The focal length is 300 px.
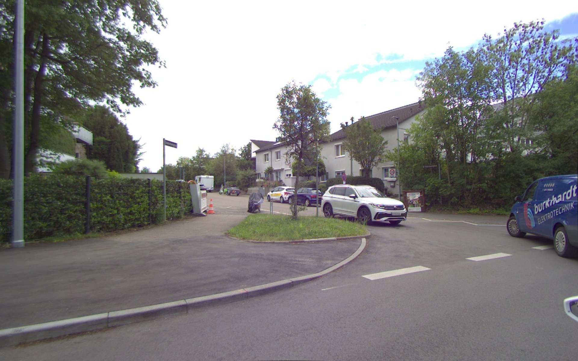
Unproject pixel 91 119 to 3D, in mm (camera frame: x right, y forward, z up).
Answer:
(-22229, 33011, 6776)

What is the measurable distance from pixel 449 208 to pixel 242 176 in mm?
29344

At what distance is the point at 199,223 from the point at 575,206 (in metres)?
10.1

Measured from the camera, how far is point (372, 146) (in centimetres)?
2302

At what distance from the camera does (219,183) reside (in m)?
52.3

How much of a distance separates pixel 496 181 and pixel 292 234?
15594mm

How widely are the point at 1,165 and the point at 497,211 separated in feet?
77.0

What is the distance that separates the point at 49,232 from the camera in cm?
698

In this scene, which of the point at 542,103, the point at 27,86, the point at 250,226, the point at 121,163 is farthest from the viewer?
the point at 121,163

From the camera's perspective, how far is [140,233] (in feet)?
27.3

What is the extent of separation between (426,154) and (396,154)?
1.94 meters

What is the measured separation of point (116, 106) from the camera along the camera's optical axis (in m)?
11.8

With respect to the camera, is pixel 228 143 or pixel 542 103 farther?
pixel 228 143

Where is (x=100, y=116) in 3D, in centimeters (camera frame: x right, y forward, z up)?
(-2217, 3436, 732)

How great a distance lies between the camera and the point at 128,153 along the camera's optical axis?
36.4m

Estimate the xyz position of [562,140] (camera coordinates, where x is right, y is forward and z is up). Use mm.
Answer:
(17424, 19062, 2634)

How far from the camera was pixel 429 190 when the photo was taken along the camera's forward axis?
61.8 ft

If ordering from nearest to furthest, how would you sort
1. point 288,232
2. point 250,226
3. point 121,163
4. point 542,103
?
1. point 288,232
2. point 250,226
3. point 542,103
4. point 121,163

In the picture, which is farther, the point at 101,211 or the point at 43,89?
the point at 43,89

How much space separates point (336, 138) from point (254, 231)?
24.4 metres

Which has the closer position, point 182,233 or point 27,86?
point 182,233

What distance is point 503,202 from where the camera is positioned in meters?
17.5

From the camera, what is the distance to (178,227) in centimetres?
930
